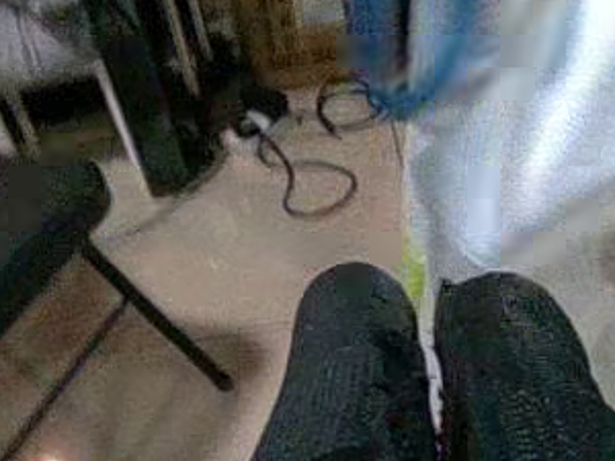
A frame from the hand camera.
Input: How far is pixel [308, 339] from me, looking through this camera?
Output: 3.2 inches
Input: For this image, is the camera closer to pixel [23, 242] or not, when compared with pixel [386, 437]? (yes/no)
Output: no
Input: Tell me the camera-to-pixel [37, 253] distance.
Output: 34.8 inches
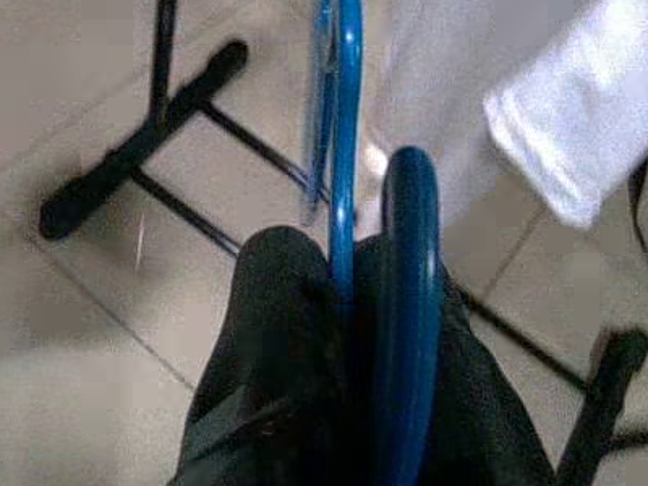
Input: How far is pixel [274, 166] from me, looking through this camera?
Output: 34.9 inches
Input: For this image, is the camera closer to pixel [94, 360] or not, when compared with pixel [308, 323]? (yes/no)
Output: no
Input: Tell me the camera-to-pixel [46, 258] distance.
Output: 30.1 inches
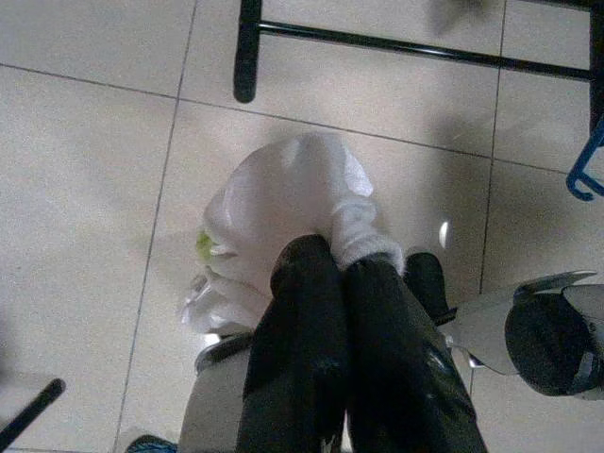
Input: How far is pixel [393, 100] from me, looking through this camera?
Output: 26.7 inches
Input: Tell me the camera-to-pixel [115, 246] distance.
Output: 24.8 inches
